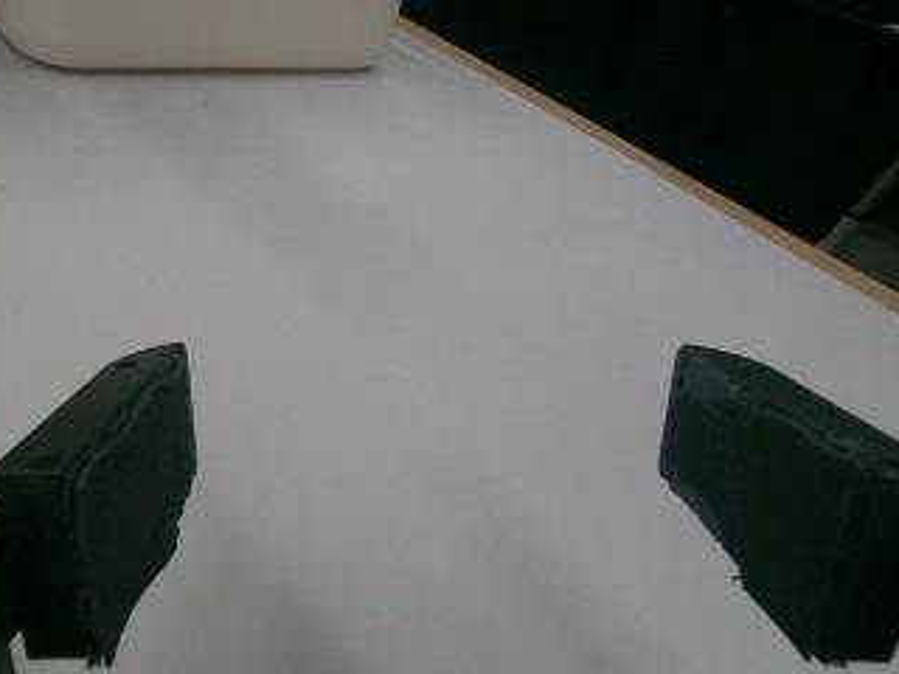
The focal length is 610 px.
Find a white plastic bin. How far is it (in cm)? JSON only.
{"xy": [77, 35], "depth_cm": 30.3}
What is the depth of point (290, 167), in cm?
29.8
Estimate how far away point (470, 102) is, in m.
0.434
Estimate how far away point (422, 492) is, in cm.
17.4
